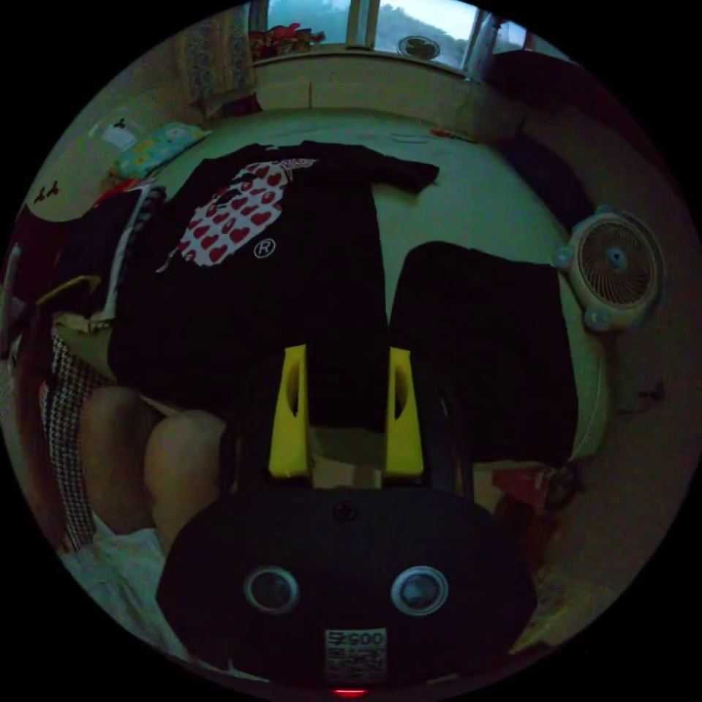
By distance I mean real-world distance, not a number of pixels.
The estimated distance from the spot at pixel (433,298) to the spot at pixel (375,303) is 9.8 cm.
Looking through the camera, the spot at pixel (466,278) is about 32.0 cm away.
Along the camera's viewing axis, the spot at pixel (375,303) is 31.9 cm out.
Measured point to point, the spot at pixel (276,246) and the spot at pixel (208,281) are 15.4 cm apart.
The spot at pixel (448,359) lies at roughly 29.6 cm from the camera.
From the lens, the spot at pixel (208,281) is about 33.2 cm away.
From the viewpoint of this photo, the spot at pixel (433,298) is 31.8 cm away.
